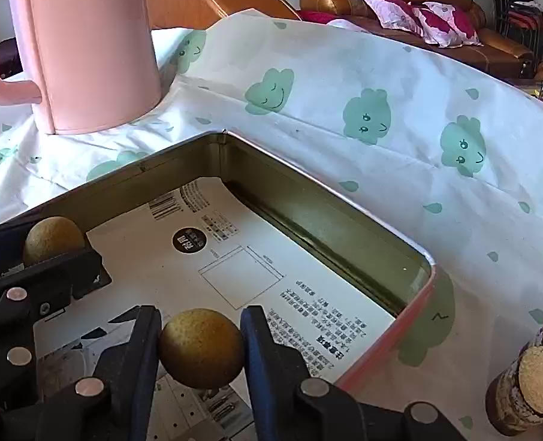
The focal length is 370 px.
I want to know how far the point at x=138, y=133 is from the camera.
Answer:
0.283 m
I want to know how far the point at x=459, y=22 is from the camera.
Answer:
2.340 m
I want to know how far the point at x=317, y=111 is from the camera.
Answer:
0.326 m
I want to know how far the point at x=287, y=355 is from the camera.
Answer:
0.094 m
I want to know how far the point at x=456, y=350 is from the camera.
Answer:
0.160 m
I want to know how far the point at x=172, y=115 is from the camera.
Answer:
0.304 m
